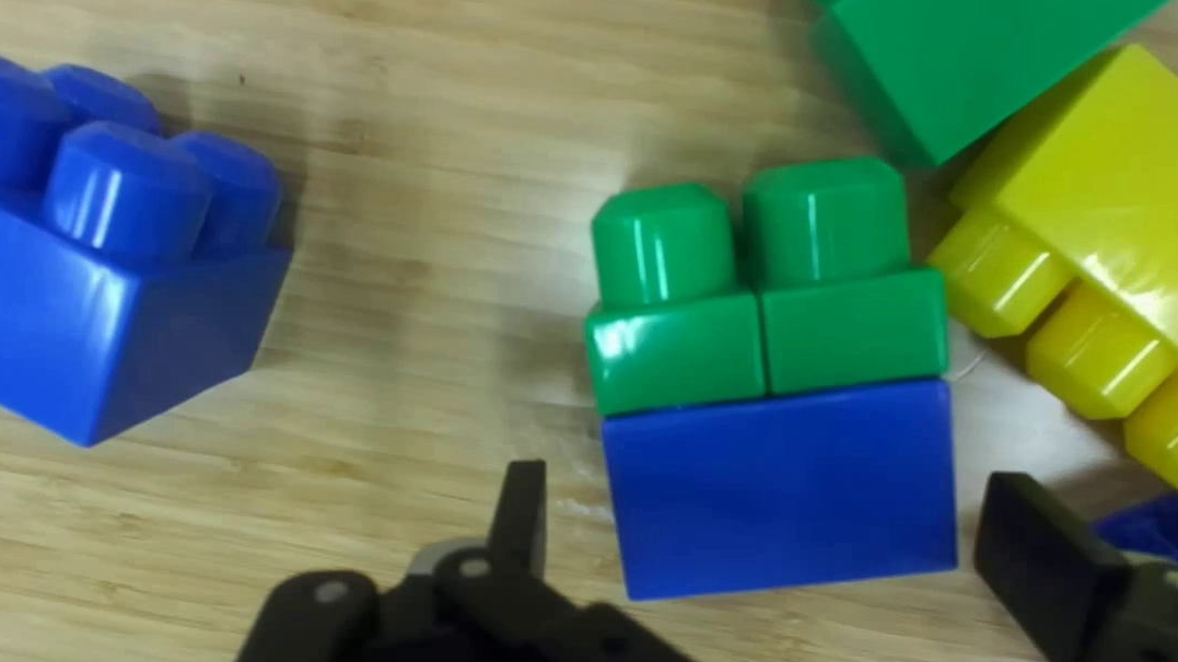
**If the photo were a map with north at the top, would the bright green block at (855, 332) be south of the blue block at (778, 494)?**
no

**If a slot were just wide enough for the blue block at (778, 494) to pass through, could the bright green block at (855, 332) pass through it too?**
yes

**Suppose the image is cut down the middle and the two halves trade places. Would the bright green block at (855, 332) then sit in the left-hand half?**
yes

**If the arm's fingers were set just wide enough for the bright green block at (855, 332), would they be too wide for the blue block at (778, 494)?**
no

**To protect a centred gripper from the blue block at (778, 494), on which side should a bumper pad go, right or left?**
right

